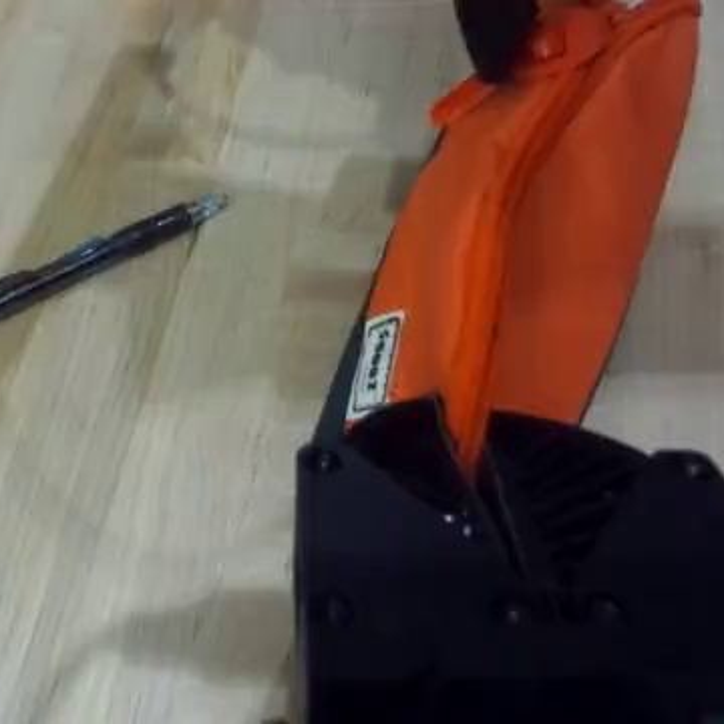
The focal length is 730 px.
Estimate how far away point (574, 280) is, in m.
0.217
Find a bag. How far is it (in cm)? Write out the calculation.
Location: (562, 242)
Opposite edges: (417, 180), (642, 256)
Apparent size = sqrt((642 - 417)^2 + (256 - 180)^2) = 237 px
Actual size ≈ 7.4 cm
Depth = focal length * actual size / apparent size = 730 * 7.4 / 237 = 22.8 cm
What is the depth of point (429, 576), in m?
0.127
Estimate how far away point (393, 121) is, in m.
0.339
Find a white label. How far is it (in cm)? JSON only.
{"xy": [375, 367], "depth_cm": 22.3}
